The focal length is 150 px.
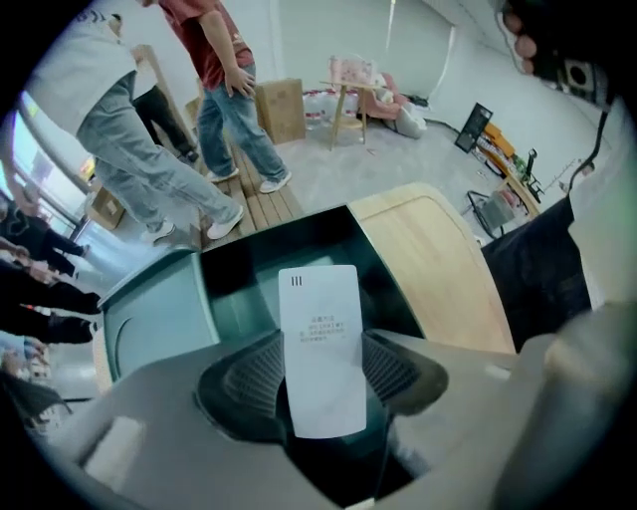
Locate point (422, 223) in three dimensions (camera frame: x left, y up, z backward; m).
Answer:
(-0.315, 0.102, -0.410)

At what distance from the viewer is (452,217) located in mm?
423

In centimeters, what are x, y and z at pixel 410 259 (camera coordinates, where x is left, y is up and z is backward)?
(-24.3, -0.8, -37.3)

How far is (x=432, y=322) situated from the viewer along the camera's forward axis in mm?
314

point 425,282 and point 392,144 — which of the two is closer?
point 425,282

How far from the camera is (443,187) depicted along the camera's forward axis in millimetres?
1252

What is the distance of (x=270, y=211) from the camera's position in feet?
3.22

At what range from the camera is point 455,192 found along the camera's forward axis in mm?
1236

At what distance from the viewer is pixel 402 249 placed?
383 millimetres

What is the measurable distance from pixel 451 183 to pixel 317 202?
1584 mm

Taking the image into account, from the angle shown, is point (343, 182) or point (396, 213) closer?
point (396, 213)

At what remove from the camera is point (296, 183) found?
3.946 ft

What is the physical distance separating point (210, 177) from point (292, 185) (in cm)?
68.0

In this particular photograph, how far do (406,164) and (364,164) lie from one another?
51.0 centimetres

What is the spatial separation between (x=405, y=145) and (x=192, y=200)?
2313 mm

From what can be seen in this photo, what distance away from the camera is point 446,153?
1612mm

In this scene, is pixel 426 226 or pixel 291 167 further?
pixel 291 167
